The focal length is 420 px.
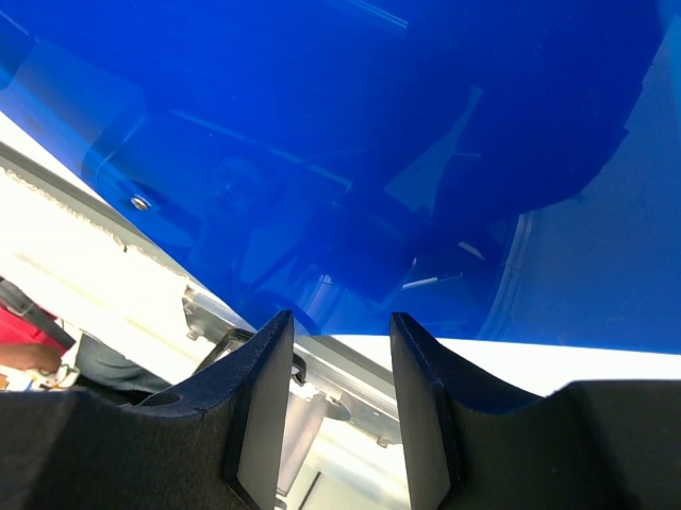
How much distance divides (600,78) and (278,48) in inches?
3.01

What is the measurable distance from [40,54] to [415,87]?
0.457 feet

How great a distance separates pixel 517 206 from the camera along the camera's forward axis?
0.380 ft

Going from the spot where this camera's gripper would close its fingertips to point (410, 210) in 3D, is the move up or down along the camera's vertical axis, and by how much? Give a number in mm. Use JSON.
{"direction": "up", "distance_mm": 38}

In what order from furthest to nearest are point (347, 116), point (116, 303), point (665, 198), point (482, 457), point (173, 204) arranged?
point (116, 303), point (173, 204), point (347, 116), point (665, 198), point (482, 457)

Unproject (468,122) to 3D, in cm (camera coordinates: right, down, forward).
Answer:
(3.0, -3.3, 10.3)

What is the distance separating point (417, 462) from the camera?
95 mm

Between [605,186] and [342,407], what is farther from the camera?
[342,407]

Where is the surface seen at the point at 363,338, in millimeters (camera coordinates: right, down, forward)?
(10, 45, 236)

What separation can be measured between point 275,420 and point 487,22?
0.346 ft

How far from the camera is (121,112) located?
156 mm

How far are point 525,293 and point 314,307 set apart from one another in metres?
0.10

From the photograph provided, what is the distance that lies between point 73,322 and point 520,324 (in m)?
0.77

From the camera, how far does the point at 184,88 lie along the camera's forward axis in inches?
5.30

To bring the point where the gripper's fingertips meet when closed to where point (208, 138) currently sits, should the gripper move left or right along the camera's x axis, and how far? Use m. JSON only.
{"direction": "left", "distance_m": 0.047}

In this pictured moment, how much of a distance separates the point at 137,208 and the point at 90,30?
9.3 centimetres

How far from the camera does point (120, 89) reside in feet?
0.48

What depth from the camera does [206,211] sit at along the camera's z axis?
0.18 metres

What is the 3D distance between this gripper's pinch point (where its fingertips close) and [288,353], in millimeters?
22

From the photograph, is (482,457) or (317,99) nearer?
(482,457)

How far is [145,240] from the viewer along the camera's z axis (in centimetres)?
27.3

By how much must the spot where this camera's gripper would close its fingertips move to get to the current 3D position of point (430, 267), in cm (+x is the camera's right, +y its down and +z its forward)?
(3.2, -2.0, 0.2)

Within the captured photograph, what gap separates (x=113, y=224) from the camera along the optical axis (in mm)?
272

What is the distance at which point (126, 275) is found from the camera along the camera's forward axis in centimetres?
32.7

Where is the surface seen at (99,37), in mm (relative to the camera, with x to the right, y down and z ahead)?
(-79, -71, 133)

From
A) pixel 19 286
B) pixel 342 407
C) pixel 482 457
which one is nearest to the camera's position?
pixel 482 457

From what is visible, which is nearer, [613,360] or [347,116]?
[347,116]
